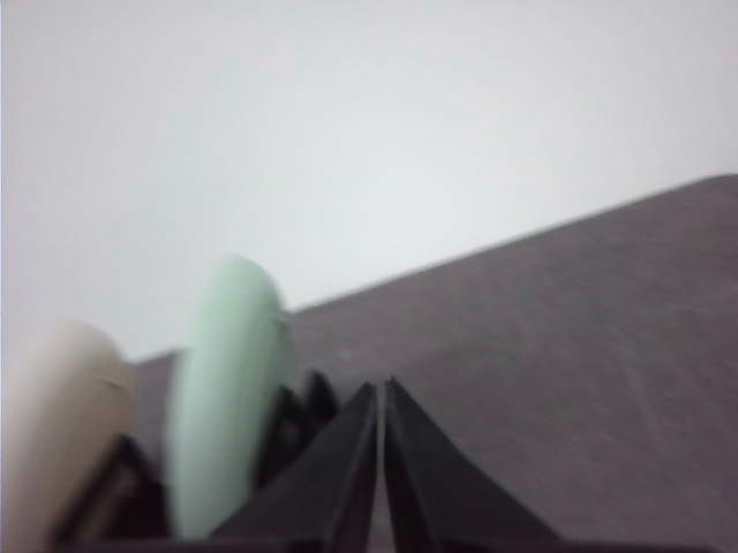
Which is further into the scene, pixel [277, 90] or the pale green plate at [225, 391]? Probably pixel [277, 90].
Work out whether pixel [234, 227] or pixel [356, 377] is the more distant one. Pixel [234, 227], it's more distant.
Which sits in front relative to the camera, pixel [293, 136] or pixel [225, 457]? Pixel [225, 457] sits closer.
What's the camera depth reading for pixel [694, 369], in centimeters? 36.8 cm or so.
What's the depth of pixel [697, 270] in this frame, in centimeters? Close to 48.5 cm.
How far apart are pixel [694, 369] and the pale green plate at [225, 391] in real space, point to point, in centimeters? Close to 31.7 cm.
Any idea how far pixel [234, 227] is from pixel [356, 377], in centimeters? Approximately 32.2 cm.
